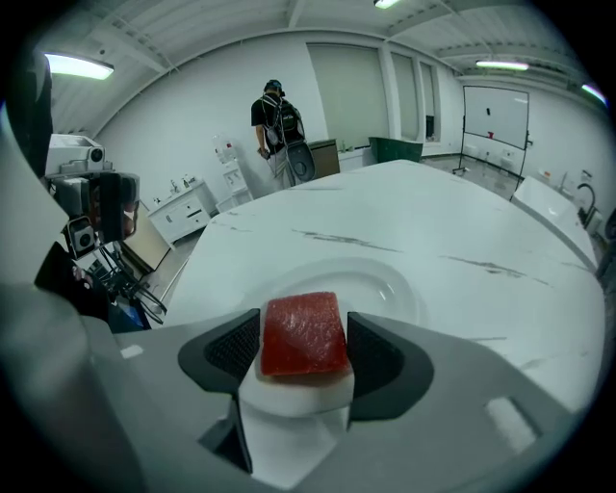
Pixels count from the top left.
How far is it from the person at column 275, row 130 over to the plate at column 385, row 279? 176 centimetres
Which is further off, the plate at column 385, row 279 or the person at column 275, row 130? the person
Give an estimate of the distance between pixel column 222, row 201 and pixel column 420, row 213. 250 centimetres
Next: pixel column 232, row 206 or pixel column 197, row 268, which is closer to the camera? pixel column 197, row 268
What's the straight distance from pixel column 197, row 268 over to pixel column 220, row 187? 269 centimetres
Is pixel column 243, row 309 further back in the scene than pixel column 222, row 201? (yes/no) no
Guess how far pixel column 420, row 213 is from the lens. 22 centimetres
